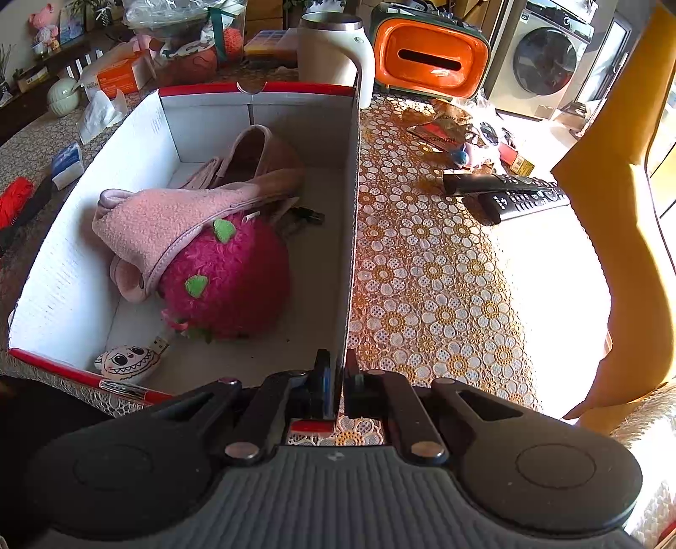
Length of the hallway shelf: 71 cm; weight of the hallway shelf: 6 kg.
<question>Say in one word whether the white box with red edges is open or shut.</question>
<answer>Open</answer>
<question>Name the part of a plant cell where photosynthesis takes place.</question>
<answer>The chloroplast</answer>
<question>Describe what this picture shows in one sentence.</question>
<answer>A robot gripper is poised at the edge of a white box with red trim that holds a fuzzy pink ball and a soft pink fabric item, on a table with a floral lace-patterned cover.</answer>
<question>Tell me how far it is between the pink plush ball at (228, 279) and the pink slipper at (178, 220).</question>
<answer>5.5 centimetres.</answer>
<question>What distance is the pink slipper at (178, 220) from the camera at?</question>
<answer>18.6 centimetres.</answer>
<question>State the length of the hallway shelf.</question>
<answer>71 cm</answer>
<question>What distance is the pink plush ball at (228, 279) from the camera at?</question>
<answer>19.6 centimetres.</answer>
